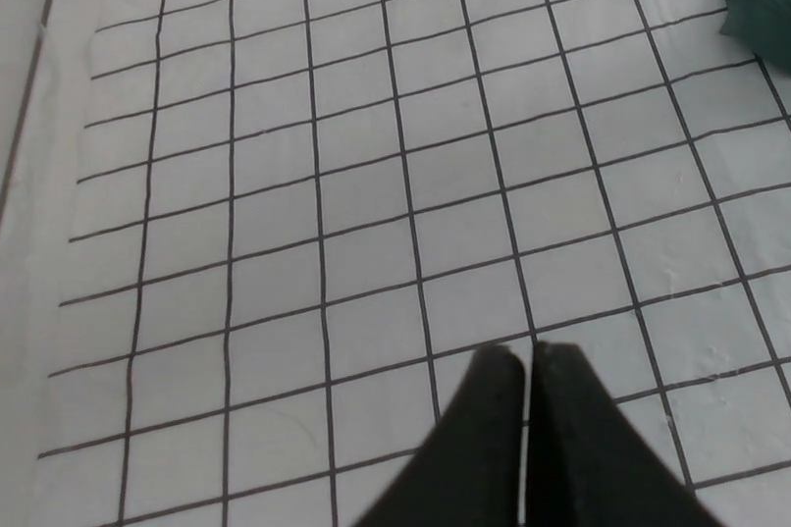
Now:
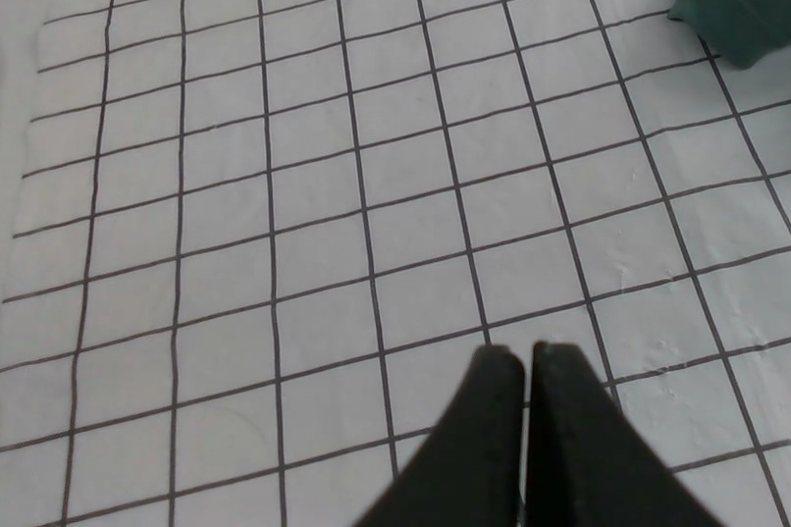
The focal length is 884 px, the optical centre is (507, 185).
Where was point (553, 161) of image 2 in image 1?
[600, 165]
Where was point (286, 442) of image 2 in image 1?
[336, 445]
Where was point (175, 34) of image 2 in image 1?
[224, 41]
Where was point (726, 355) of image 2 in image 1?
[779, 362]
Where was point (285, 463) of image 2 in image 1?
[335, 467]
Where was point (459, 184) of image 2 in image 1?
[505, 189]
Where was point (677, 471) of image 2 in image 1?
[729, 479]
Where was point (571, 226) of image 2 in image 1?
[618, 230]
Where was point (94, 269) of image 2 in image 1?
[148, 273]
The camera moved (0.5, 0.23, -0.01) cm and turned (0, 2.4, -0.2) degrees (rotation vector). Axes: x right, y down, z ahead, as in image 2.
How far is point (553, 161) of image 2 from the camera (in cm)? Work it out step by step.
Same point in image 1: (600, 165)
Lens distortion: small
Corrected for the turn = (600, 165) rotated by (0, -2.4, 0.2) degrees = (563, 165)
Shift in x = 563 − 553 = 10 px
Pixels from centre = 563 − 507 = 56 px
Depth = (focal length × move right − pixels from centre × move ahead) ÷ shift = (884 × 0.5 − 56 × (-0.01)) ÷ 10 = (442 − (-0.56)) ÷ 10 = 442.56 ÷ 10 = 44.3 cm
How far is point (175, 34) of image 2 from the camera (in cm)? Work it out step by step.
Same point in image 1: (224, 41)
Lens distortion: small
Corrected for the turn = (224, 41) rotated by (0, -2.4, 0.2) degrees = (183, 38)
Shift in x = 183 − 175 = 8 px, too small to triangulate
Depth ≈ 53.0 cm
